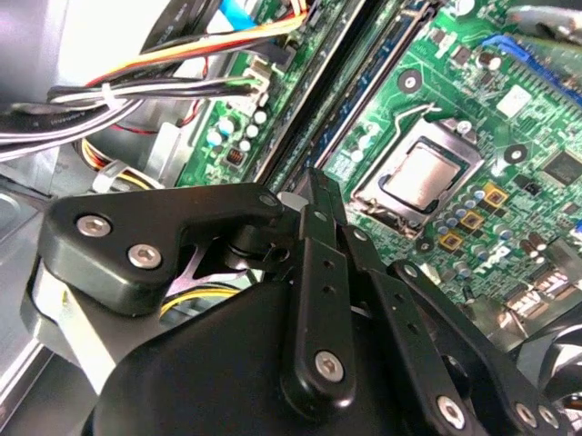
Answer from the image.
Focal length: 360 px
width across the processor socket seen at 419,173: 6.5cm
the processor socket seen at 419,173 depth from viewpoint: 20.0cm
